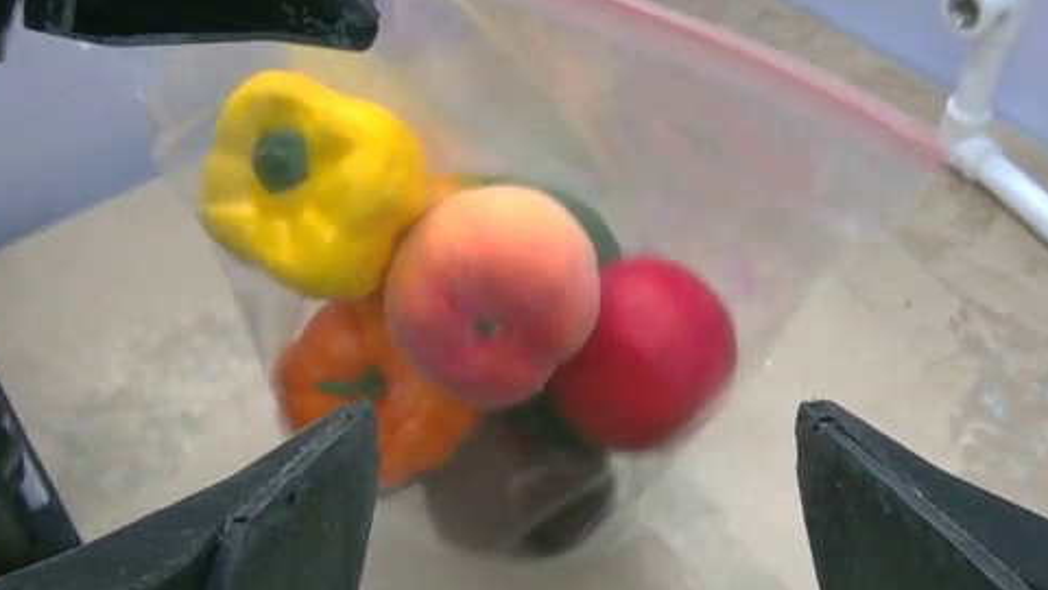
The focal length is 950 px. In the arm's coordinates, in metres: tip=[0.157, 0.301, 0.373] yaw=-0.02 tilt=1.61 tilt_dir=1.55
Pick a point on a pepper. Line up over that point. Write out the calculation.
Pepper: pixel (315, 167)
Going straight down, the gripper lands: below the picture
Gap right in the picture ≈ -0.088 m
Gap up in the picture ≈ 0.150 m
Picture right, in the arm's axes = (cos(yaw), sin(yaw)) = (cos(-0.02), sin(-0.02)) = (1.000, -0.020)
Picture up, in the arm's axes = (-sin(yaw), cos(yaw)) = (0.020, 1.000)
Move = gap right × picture right + gap up × picture up = -0.088 × (1.000, -0.020) + 0.150 × (0.020, 1.000) = (-0.085, 0.152) m
New position = tip + move = (0.157, 0.301) + (-0.085, 0.152) = (0.072, 0.453) m
Length of the move = √((-0.085)² + 0.152²) = 0.174 m
Lined up before the move (within 0.02 m)? 0.174 ≥ 0.02, so no
